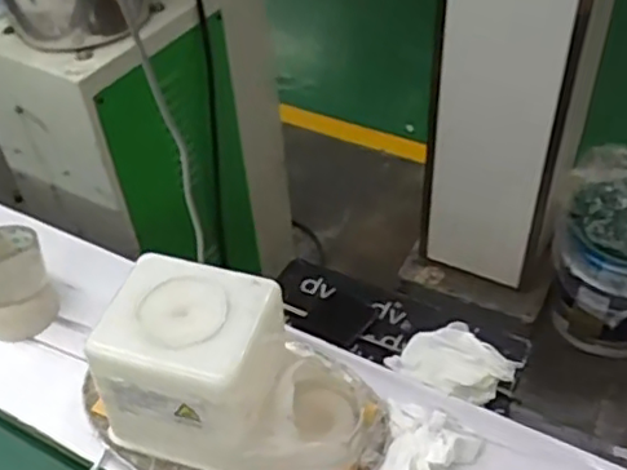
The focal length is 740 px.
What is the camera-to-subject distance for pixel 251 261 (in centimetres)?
165.7

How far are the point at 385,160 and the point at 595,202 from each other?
2.763 feet

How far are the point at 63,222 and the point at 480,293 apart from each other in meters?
0.94

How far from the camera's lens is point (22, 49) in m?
1.21

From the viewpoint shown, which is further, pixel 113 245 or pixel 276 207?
pixel 276 207

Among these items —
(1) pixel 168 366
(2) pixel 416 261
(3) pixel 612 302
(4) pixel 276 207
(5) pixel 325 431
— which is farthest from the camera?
(4) pixel 276 207

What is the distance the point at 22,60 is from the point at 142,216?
1.060ft

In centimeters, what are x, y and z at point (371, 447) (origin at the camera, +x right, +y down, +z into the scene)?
(5.9, 21.5, 74.4)

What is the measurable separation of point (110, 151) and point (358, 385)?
656 mm

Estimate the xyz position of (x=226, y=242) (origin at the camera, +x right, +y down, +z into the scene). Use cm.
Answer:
(-19.1, 1.6, 162.6)

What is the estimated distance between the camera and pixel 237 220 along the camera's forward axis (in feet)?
5.28

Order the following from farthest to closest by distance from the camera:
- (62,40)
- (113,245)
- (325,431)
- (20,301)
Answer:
1. (113,245)
2. (62,40)
3. (20,301)
4. (325,431)

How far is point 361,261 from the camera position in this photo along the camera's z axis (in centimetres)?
195.7

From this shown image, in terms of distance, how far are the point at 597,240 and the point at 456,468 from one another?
2.906 ft

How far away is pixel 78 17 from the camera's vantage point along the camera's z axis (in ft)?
3.87

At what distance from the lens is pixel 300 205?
199.7cm

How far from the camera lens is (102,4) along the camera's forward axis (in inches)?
49.63

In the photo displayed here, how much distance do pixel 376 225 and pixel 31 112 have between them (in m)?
0.93

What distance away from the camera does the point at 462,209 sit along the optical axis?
5.477ft

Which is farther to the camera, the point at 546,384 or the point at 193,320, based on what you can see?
the point at 546,384

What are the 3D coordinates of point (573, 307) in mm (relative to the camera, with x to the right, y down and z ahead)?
(560, 158, 1584)

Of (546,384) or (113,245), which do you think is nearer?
(113,245)

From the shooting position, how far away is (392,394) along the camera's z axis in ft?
2.60
